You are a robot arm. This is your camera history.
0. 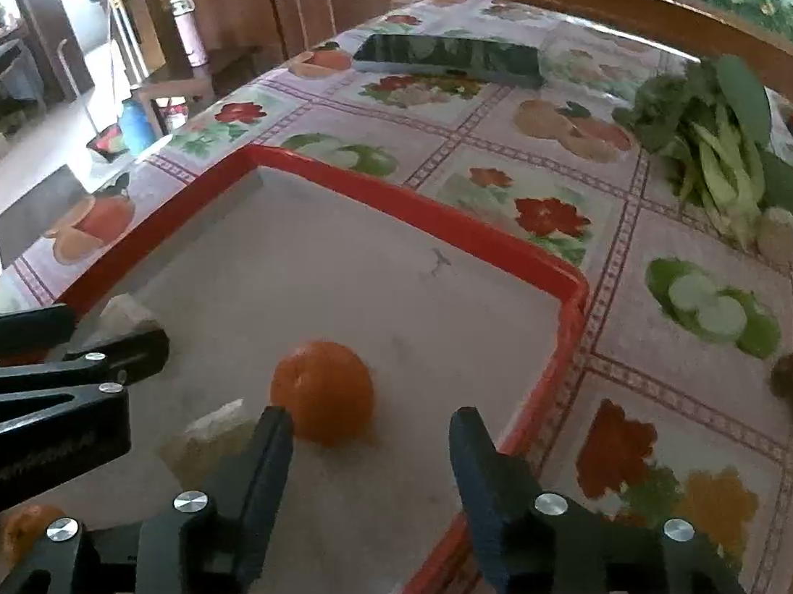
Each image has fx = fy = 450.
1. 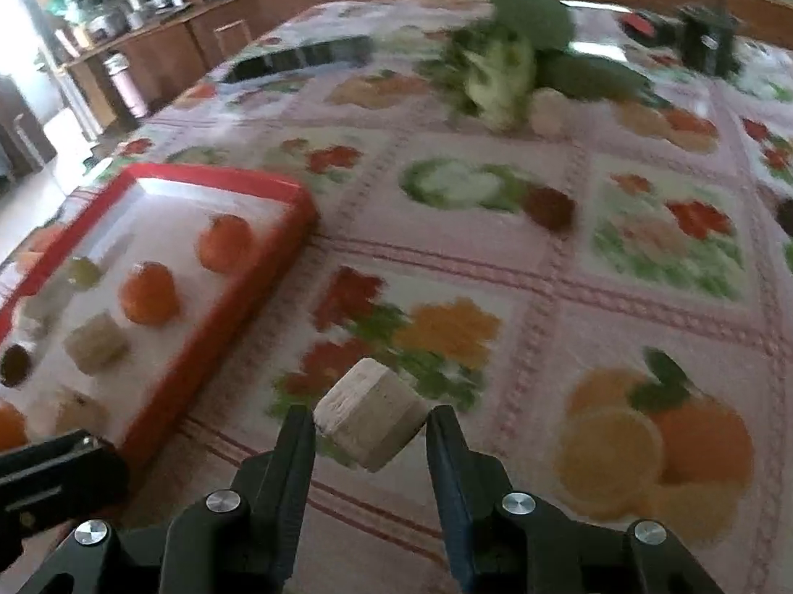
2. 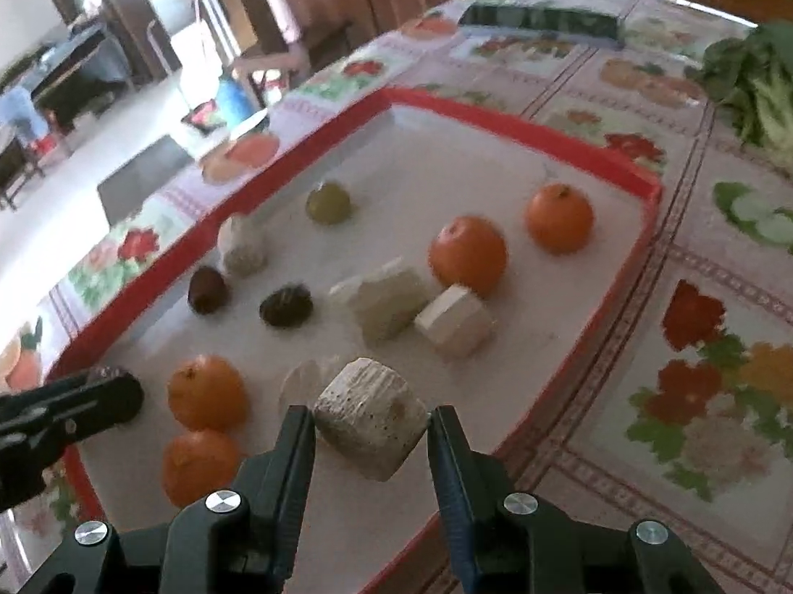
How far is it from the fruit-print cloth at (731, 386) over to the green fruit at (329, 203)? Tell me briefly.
Approximately 22.3 centimeters.

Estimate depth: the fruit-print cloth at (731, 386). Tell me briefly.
The fruit-print cloth at (731, 386) sits about 14.0 centimeters away.

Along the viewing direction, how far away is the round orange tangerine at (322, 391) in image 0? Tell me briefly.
14.2 centimeters from the camera.

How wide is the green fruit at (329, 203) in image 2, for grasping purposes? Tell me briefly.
About 2.6 centimeters across.

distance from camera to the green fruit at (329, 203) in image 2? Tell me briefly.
The camera is 24.3 centimeters from the green fruit at (329, 203) in image 2.

